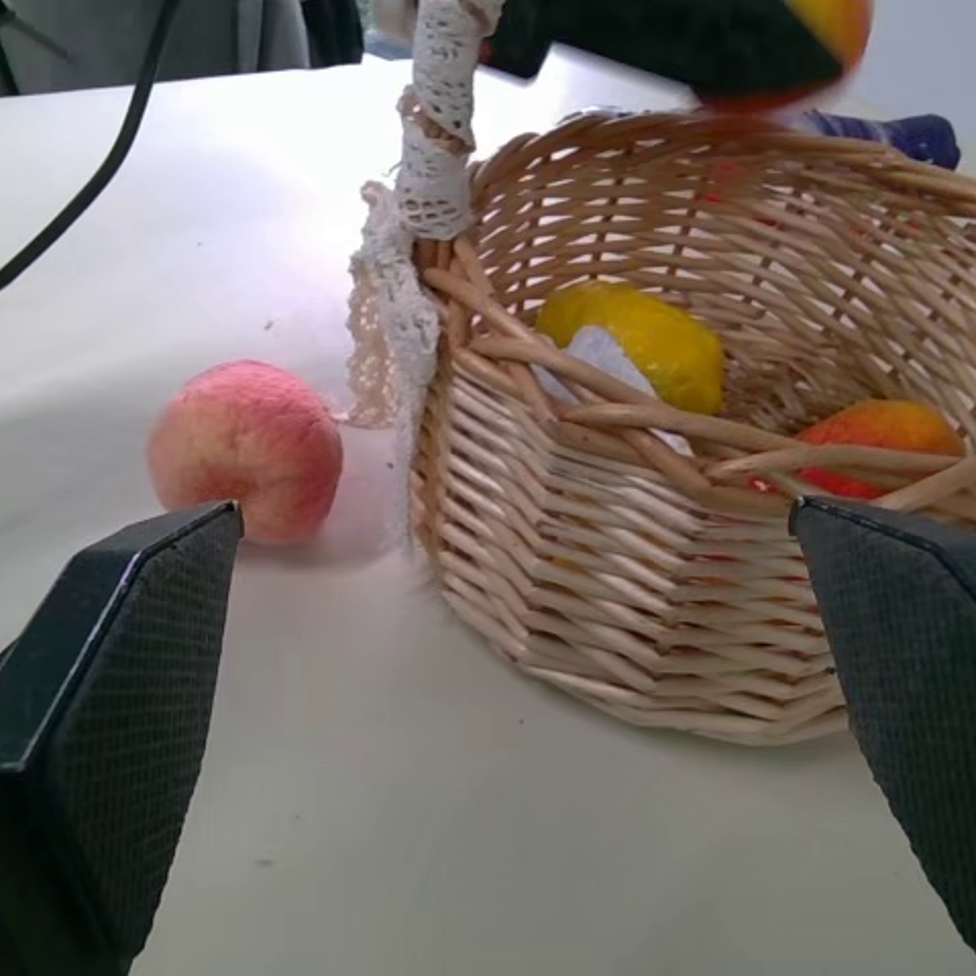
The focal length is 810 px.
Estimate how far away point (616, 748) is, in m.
0.21
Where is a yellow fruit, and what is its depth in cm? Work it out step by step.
Location: (634, 335)
Opposite edges: (555, 294), (721, 380)
Apparent size = sqrt((721 - 555)**2 + (380 - 294)**2) = 187 px
Actual size ~ 6.5 cm
Depth = focal length * actual size / apparent size = 810 * 6.5 / 187 = 28.2 cm
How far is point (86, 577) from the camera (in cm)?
7.1
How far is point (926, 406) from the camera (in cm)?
25.6
